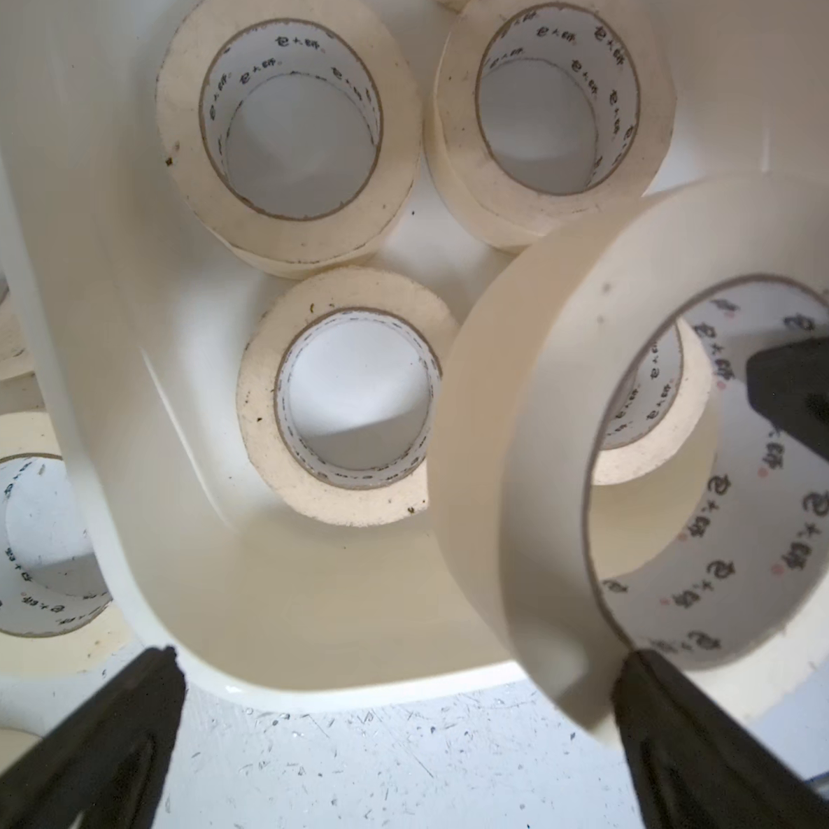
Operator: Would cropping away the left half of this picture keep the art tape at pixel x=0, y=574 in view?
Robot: No
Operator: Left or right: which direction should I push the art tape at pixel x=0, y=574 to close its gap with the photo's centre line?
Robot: Right
